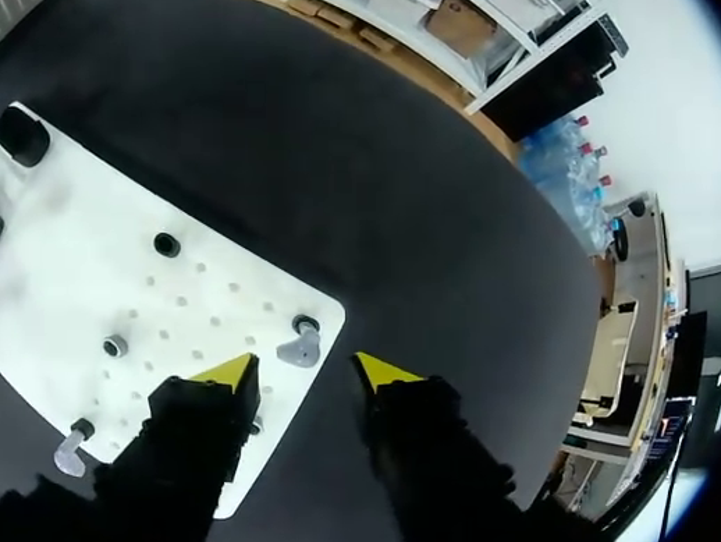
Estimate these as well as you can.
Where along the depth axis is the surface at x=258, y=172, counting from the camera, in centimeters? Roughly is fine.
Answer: It's roughly 15 centimeters from the lens.
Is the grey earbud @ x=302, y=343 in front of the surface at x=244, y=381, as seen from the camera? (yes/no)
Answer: No
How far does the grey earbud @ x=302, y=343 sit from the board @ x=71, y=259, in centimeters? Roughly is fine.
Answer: Around 13 centimeters, point to point.
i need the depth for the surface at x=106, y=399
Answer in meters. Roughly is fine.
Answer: The surface at x=106, y=399 sits about 0.10 meters away.
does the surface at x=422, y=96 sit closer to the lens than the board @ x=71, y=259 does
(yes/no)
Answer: No
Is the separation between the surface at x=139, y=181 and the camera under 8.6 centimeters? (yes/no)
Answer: No
